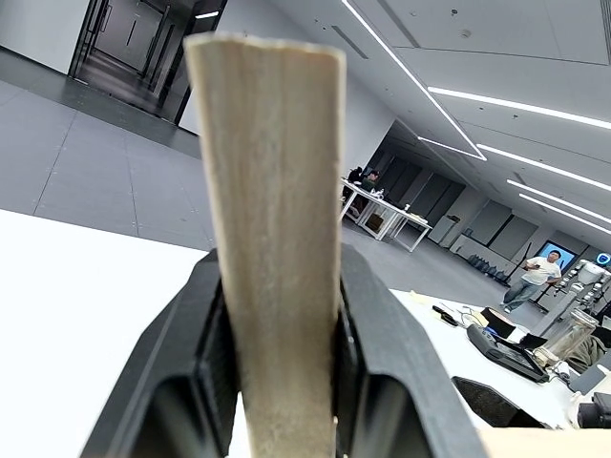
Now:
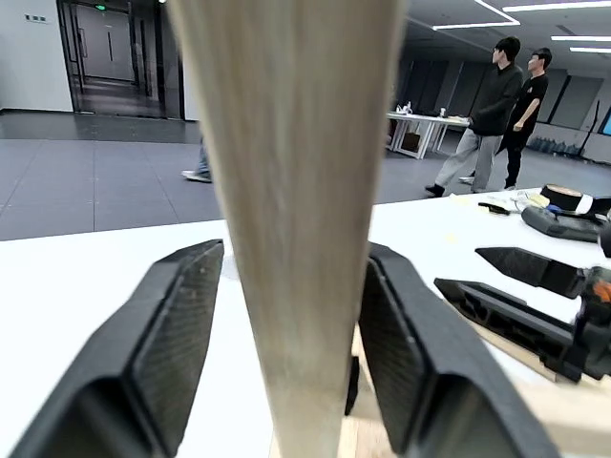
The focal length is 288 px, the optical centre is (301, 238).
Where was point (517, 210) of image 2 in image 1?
[463, 324]
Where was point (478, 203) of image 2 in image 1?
[432, 306]
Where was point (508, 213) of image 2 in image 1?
[456, 324]
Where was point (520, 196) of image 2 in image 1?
[465, 310]
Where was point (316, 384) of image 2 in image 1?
moved
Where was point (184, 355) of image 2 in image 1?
on the gripper
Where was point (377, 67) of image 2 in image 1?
moved
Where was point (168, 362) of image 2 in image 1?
on the gripper
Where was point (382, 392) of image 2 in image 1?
on the gripper
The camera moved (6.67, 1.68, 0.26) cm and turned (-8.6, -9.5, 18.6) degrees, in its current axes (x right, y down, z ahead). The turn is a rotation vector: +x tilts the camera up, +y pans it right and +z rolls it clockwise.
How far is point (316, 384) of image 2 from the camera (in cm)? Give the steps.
Same point in image 1: it moved, so can't triangulate
Depth ≈ 8.6 cm
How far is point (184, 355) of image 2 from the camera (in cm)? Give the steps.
Same point in image 1: it moves with the camera, so can't triangulate
Depth ≈ 7.0 cm
